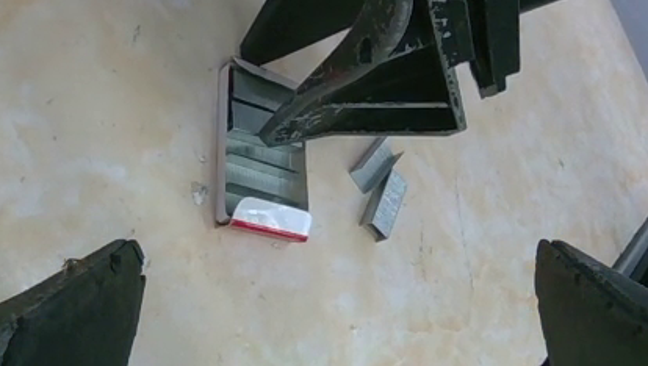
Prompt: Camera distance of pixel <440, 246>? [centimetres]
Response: Approximately 35.1cm

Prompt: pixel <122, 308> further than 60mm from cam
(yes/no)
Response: Yes

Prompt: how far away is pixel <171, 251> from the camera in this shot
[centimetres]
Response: Approximately 23.9cm

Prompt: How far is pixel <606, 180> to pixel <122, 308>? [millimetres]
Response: Approximately 479mm

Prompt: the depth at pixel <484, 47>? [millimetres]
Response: Approximately 224mm

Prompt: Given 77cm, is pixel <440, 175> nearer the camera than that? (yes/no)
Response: Yes

